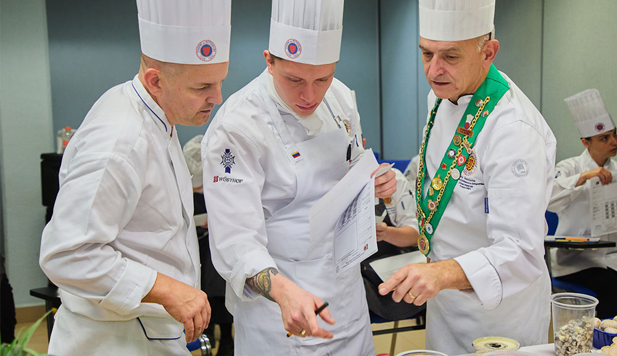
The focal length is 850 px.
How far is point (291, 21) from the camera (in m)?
2.649
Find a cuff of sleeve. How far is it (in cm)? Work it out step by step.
Position in the image: (481, 279)
Opposite edges: (467, 253), (496, 306)
Span in pixels = √((496 - 467)² + (306 - 253)²) = 60 px
Real span ≈ 17.0 cm
Distance = focal length · real span / span in pixels = 850 · 17.0 / 60 = 240.8 cm
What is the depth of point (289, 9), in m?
2.651
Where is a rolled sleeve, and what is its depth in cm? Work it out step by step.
Position in the image: (515, 206)
Opposite edges: (508, 297), (521, 121)
Span in pixels = √((521 - 508)² + (297 - 121)²) = 176 px
Real span ≈ 50.2 cm
Distance = focal length · real span / span in pixels = 850 · 50.2 / 176 = 242.4 cm
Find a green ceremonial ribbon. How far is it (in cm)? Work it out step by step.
Position in the image: (460, 149)
Opposite edges: (419, 247), (495, 68)
Span in pixels = √((495 - 419)² + (247 - 68)²) = 194 px
Real span ≈ 60.5 cm
Distance = focal length · real span / span in pixels = 850 · 60.5 / 194 = 265.1 cm
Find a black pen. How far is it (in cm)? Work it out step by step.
Position in the image: (316, 313)
Opposite edges: (287, 336), (327, 302)
Span in pixels = √((327 - 287)² + (336 - 302)²) = 52 px
Real span ≈ 13.9 cm
Distance = focal length · real span / span in pixels = 850 · 13.9 / 52 = 227.2 cm
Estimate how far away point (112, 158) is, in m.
2.195
